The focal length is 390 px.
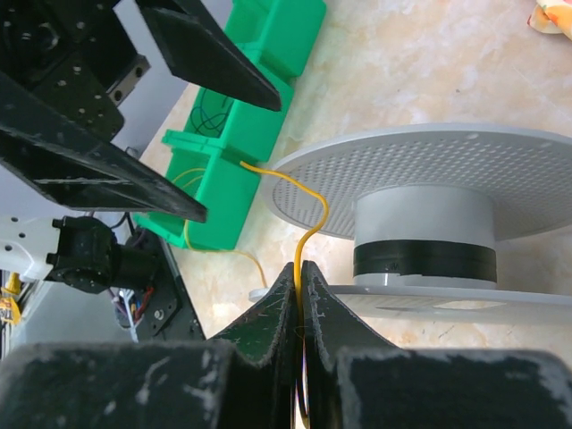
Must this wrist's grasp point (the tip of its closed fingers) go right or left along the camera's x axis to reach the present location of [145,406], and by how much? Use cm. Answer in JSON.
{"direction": "left", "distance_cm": 1.7}

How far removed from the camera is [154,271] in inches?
22.97

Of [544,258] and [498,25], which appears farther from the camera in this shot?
[498,25]

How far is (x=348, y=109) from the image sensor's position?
434 millimetres

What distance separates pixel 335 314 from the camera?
9.3 cm

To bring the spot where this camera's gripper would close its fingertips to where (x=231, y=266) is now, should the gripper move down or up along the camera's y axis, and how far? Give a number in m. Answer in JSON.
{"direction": "down", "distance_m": 0.045}

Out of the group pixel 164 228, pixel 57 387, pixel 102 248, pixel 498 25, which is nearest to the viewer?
pixel 57 387

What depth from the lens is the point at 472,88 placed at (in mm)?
341

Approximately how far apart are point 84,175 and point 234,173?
0.29m

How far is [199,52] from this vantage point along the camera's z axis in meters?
0.21

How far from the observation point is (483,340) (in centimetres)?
27.9

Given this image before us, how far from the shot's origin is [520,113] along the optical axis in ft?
1.00

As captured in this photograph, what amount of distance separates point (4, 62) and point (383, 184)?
0.18m

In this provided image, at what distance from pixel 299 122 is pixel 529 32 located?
0.843ft

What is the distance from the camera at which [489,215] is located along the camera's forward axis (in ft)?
0.63

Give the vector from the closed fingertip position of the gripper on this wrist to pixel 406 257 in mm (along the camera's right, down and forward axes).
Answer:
(53, 0, 37)

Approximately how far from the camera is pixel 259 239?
473 mm

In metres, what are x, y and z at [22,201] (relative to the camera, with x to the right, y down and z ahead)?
(-0.504, -0.025, 0.771)

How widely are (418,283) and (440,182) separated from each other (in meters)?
0.05

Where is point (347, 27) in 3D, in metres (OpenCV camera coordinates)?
(0.076, -0.231, 0.473)

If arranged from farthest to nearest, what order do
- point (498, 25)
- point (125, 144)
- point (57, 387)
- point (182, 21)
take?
point (125, 144) → point (498, 25) → point (182, 21) → point (57, 387)

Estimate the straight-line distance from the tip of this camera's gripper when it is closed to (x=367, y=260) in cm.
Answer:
6.1

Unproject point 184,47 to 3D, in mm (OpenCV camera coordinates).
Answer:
(-54, -89, 211)

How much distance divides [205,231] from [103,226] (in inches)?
6.52

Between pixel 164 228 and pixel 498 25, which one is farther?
pixel 164 228

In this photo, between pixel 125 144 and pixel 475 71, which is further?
pixel 125 144

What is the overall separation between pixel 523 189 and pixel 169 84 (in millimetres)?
703
